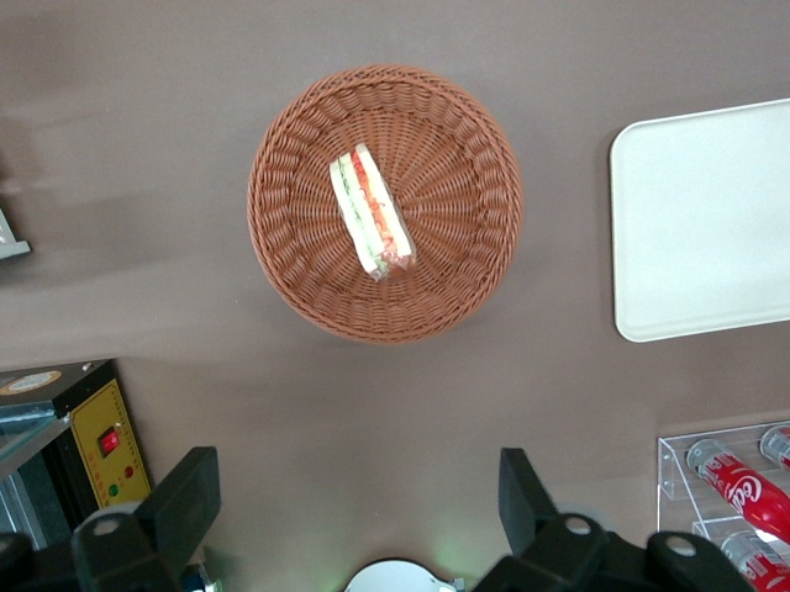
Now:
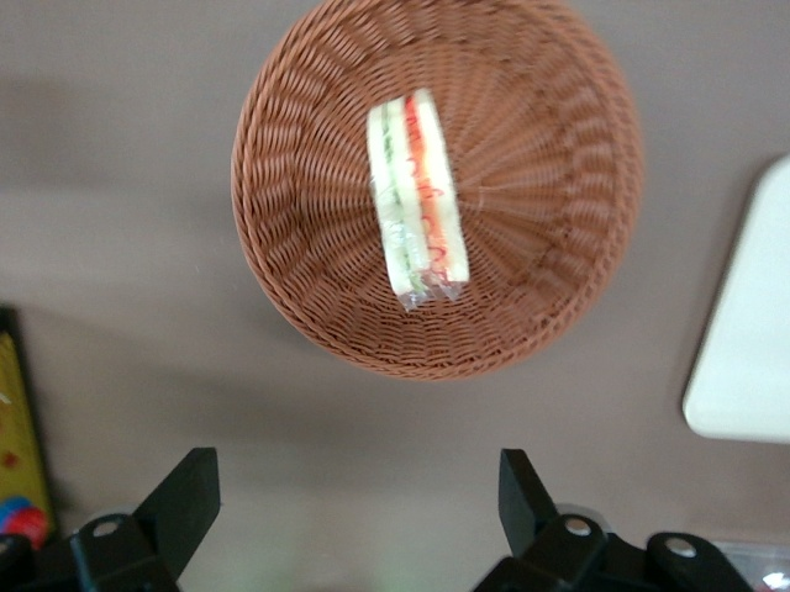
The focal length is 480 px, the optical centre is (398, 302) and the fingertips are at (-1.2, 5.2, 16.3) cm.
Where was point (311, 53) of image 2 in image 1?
[284, 139]
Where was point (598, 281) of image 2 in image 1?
[510, 241]
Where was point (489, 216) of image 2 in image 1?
[428, 216]
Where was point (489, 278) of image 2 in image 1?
[441, 259]
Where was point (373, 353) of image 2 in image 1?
[370, 329]
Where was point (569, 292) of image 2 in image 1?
[495, 254]
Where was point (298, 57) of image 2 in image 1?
[276, 144]
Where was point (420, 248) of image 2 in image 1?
[377, 241]
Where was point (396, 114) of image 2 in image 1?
[347, 162]
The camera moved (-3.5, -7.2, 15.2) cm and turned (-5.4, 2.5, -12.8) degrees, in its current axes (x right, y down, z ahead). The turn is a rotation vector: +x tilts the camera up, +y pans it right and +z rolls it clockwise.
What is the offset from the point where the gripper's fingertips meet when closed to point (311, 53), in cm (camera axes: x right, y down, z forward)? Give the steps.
Same point in image 1: (284, 139)
Lens distortion: small
With the camera's turn undone = (284, 139) rotated by (5.4, -2.5, 12.8) degrees = (303, 60)
Parallax in x = 303 − 311 = -8 px, too small to triangulate
Depth by eye ≈ 31.6 cm
Right of the camera = (x − centre x) × depth ÷ focal length = (311 − 398) × 31.6 ÷ 480 = -5.7 cm
Down from the camera = (y − centre y) × depth ÷ focal length = (53 − 302) × 31.6 ÷ 480 = -16.4 cm
From the fingertips = (right, down, depth) − fingertips = (-5.7, -16.4, 31.6) − (-1.2, 5.2, 16.3) = (-4.5, -21.6, 15.3) cm
Between the fingers? no
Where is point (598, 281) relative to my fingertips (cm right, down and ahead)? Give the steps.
Same point in image 1: (510, 241)
Lens distortion: small
With the camera's turn undone = (510, 241) rotated by (5.4, -2.5, 12.8) degrees = (505, 220)
Parallax in x = 505 − 598 = -93 px
Pixels from centre = 505 − 398 = 107 px
Depth = (focal length × move right − pixels from centre × move ahead) ÷ parallax = (480 × (-3.5) − 107 × 15.2) ÷ (-93) = (-1680 − 1626.4) ÷ (-93) = -3306.4 ÷ (-93) = 35.6 cm
Right of the camera = (x − centre x) × depth ÷ focal length = (598 − 398) × 35.6 ÷ 480 = 14.8 cm
Down from the camera = (y − centre y) × depth ÷ focal length = (281 − 302) × 35.6 ÷ 480 = -1.6 cm
From the fingertips = (right, down, depth) − fingertips = (14.8, -1.6, 35.6) − (-1.2, 5.2, 16.3) = (16.0, -6.8, 19.3) cm
Between the fingers? no
